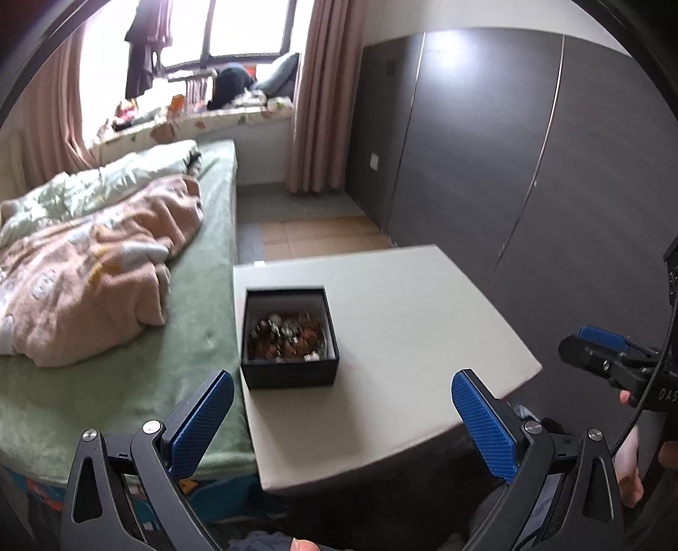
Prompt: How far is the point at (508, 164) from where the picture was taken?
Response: 64.9 centimetres.

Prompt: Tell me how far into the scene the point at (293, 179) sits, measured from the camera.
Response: 167.7 centimetres.

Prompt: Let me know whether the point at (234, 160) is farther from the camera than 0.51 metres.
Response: Yes.

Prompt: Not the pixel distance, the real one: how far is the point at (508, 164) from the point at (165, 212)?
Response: 98.5 centimetres.

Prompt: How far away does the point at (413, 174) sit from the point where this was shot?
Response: 115.1 centimetres.

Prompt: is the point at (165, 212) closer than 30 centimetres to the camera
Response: No.

